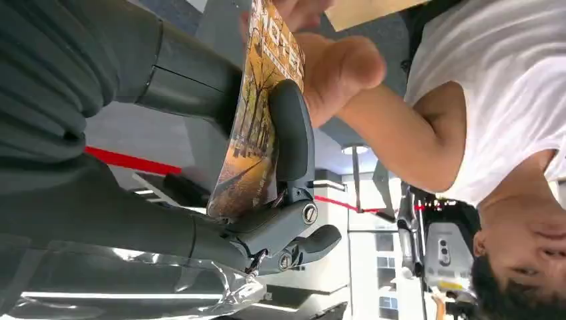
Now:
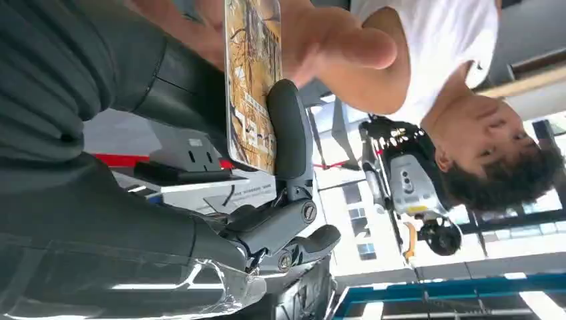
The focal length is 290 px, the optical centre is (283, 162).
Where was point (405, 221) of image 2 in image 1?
[434, 295]
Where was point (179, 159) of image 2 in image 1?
[208, 180]
